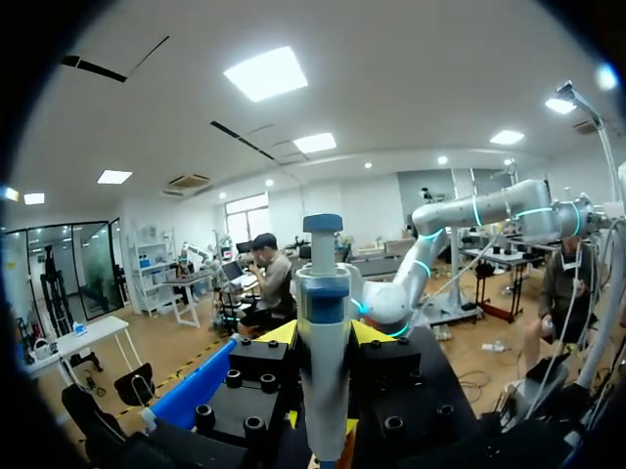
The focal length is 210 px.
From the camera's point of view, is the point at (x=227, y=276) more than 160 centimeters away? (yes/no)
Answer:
Yes.
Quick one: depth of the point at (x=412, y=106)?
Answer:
206.0 centimeters.
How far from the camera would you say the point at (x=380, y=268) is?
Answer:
214.2 centimeters.
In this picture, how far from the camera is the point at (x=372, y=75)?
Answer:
147.8 centimeters.
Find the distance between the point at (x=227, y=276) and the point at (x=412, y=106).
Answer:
307.9 centimeters.
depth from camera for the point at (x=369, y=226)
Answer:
525.1 centimeters.
